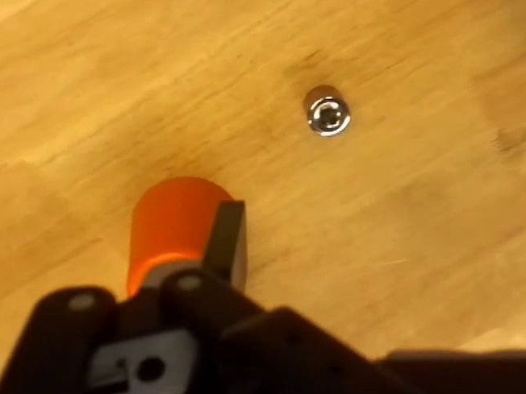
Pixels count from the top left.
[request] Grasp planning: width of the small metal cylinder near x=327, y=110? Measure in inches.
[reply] 1
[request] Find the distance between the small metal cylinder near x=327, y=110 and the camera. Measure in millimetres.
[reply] 377
